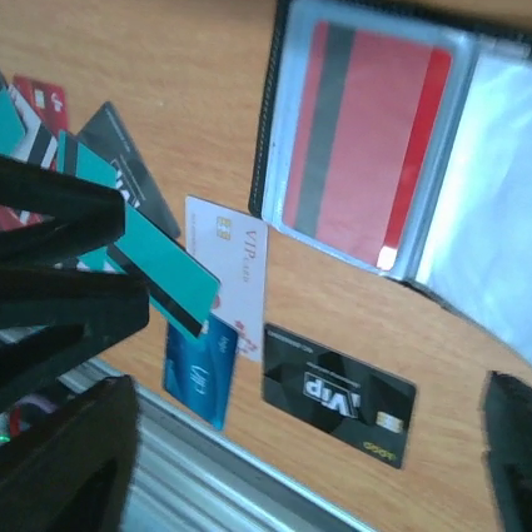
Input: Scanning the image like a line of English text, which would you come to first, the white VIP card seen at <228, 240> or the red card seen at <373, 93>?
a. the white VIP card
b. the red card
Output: a
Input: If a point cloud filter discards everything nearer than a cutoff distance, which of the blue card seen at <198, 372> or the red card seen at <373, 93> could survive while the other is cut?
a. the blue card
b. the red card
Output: a
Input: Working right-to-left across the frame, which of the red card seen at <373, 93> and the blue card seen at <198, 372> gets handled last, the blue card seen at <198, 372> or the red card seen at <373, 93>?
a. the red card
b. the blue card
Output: b
